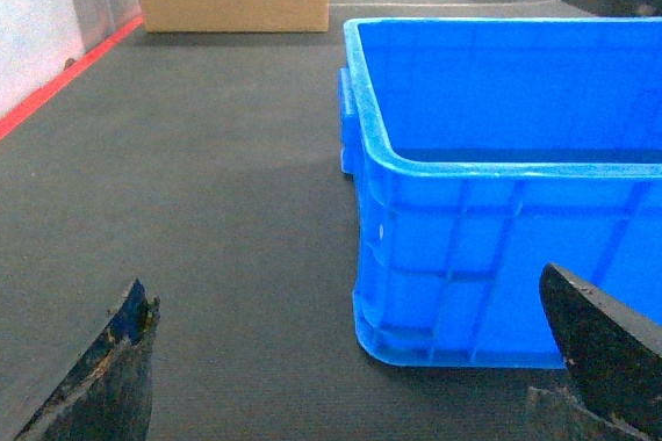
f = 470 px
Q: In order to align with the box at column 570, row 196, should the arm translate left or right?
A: right
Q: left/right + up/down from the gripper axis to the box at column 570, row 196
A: right by 0.134 metres, then down by 0.062 metres
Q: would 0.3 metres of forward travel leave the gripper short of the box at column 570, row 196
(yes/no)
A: no
